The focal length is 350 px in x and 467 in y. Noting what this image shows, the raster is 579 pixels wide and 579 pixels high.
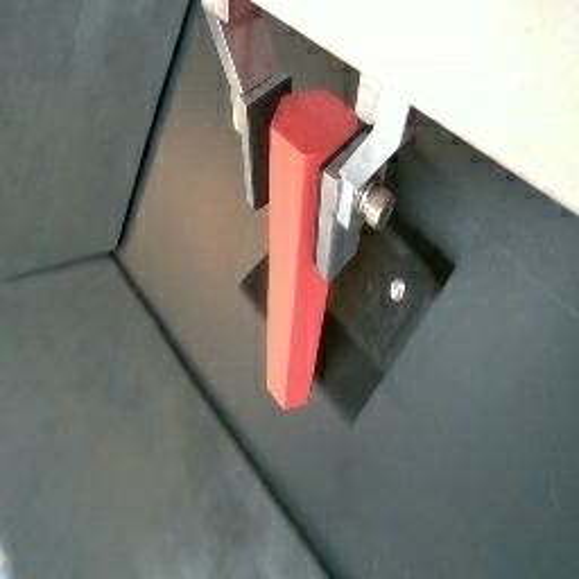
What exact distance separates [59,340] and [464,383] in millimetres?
400

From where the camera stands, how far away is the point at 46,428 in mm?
356

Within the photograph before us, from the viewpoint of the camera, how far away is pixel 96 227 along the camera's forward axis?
40.0 cm

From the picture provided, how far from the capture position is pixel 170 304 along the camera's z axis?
38.6cm

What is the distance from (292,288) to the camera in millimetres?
154

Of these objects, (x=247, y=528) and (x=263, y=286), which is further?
(x=247, y=528)

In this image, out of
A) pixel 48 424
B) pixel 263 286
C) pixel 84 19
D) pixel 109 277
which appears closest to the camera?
pixel 263 286

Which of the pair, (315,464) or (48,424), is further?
(48,424)

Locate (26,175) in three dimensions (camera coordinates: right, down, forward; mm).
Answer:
(-269, -90, 365)

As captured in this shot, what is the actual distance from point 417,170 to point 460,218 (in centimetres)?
3.8

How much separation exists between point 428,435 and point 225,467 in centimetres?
19.0

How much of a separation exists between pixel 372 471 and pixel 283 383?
0.422ft

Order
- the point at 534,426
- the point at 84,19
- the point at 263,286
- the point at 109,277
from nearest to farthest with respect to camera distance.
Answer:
the point at 534,426 < the point at 263,286 < the point at 84,19 < the point at 109,277

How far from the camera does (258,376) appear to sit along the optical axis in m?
0.34

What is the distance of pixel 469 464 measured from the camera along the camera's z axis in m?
0.25

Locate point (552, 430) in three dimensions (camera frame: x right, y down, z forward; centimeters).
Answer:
(17.1, 6.7, 22.2)

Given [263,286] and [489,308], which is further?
[263,286]

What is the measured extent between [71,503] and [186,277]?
0.640ft

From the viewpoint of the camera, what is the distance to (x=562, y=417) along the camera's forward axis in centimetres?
21.8

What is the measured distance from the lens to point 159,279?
1.280 feet

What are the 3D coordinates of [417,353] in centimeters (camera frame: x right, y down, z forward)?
(9.9, 3.6, 25.9)

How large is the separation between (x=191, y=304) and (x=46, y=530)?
0.21 meters

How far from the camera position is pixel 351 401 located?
10.09 inches
